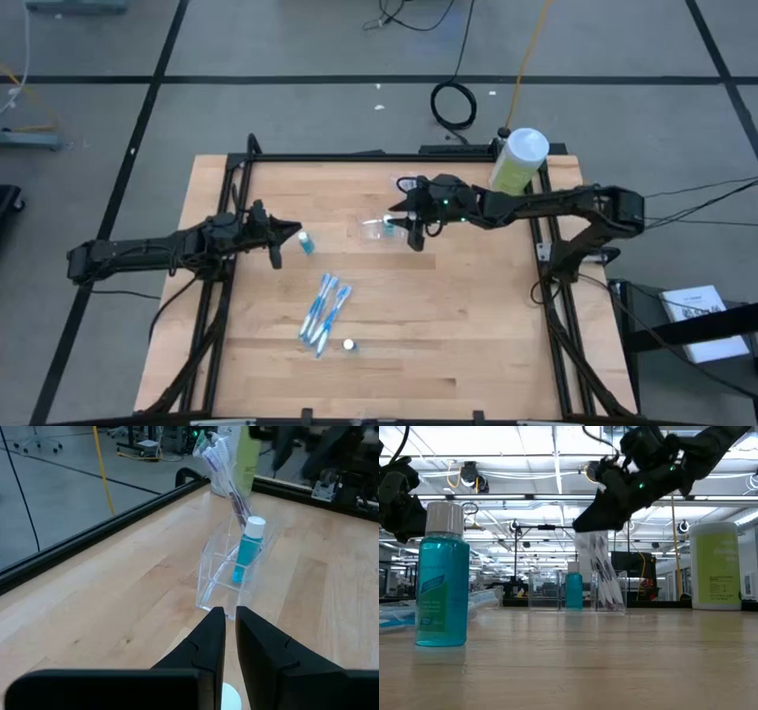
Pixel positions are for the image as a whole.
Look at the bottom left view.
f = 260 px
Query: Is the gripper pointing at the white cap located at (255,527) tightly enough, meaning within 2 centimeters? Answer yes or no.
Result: no
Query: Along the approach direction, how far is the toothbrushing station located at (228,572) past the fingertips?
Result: roughly 26.3 centimeters
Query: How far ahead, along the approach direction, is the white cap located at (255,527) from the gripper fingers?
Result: roughly 21.1 centimeters
